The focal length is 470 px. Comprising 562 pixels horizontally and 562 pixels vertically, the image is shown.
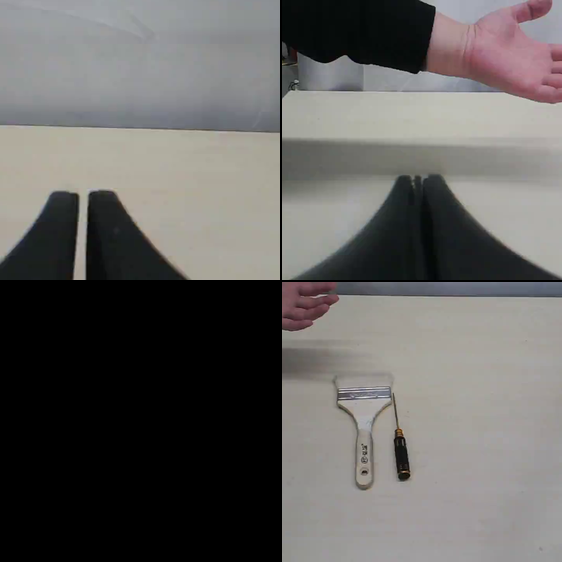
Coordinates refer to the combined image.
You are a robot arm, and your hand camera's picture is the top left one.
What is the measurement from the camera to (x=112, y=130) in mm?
702

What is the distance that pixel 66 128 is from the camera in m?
0.690

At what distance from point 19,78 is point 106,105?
141mm

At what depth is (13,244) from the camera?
0.439 metres

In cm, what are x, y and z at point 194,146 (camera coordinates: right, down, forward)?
(7.5, 0.8, 66.9)

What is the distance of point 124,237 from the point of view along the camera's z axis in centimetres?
9.2

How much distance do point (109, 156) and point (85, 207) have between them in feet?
1.690

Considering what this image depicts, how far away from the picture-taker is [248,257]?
455mm

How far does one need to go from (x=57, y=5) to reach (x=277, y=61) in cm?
32.8

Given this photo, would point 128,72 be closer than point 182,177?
No

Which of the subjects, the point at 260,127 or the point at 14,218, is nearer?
the point at 14,218

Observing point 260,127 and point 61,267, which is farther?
point 260,127

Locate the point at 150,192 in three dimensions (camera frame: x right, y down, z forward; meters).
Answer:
(0.011, 0.060, 0.544)

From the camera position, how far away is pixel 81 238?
11.1cm

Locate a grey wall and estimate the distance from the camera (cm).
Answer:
[53, 33], 67.6 cm

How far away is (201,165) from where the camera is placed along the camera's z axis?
0.617m

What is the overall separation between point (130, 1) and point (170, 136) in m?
0.201

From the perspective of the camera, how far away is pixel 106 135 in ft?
2.234
